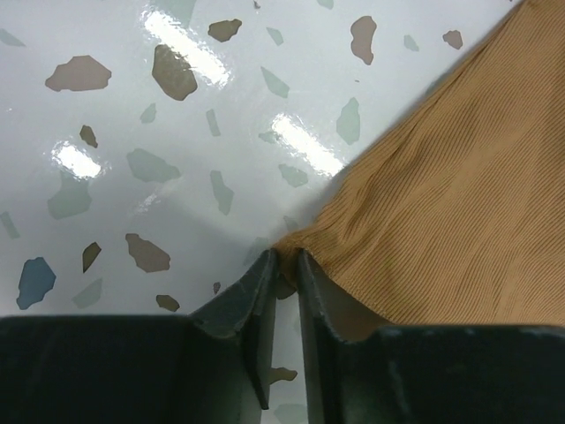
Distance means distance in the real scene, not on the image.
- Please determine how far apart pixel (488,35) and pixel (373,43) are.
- 5.7 centimetres
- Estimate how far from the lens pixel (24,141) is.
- 12.8 centimetres
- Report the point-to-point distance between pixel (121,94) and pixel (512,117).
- 17.3 centimetres
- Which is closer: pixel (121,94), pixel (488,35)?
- Pixel (121,94)
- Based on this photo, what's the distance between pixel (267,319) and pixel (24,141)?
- 11.2 centimetres
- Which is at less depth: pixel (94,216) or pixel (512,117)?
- Pixel (94,216)
